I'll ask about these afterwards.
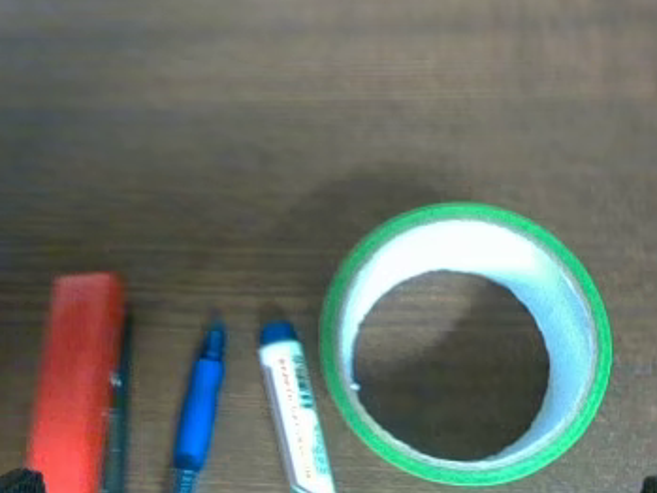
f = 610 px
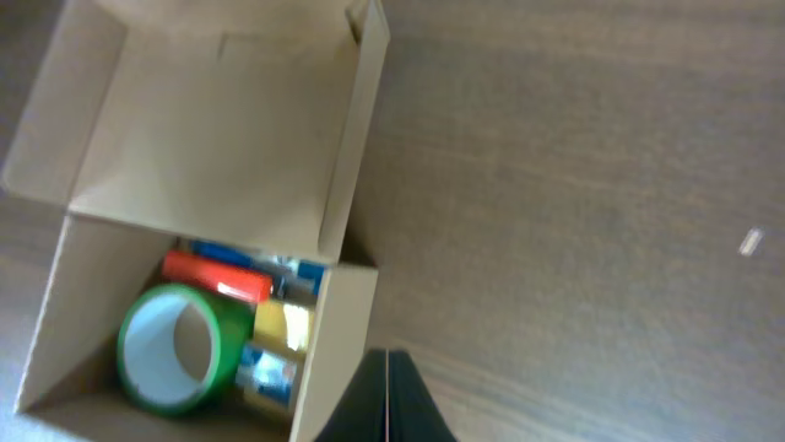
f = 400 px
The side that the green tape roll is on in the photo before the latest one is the right.
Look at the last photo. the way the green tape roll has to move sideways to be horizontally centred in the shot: right.
